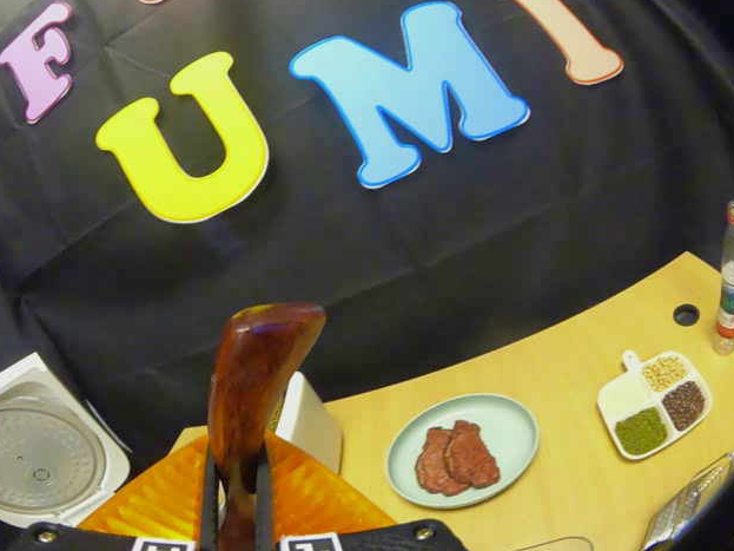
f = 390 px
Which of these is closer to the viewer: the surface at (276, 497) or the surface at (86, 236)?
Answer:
surface at (276, 497)
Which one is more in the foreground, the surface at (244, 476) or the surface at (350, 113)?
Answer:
surface at (244, 476)
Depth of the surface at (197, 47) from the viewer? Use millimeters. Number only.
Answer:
520
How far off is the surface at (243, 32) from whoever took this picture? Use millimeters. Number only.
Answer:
517
